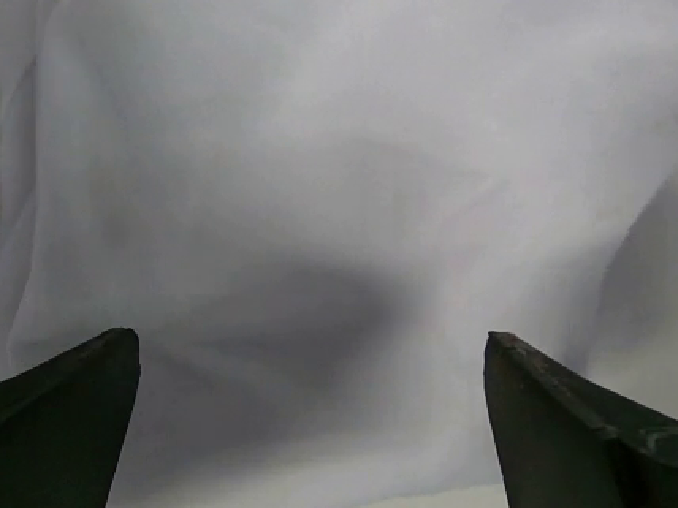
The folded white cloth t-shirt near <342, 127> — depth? Approximately 18.8 cm.
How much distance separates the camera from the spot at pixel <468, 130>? Approximately 21.0 cm.
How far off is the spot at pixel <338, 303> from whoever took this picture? Approximately 21.4 cm.
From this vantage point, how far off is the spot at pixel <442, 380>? Approximately 25.1 cm.
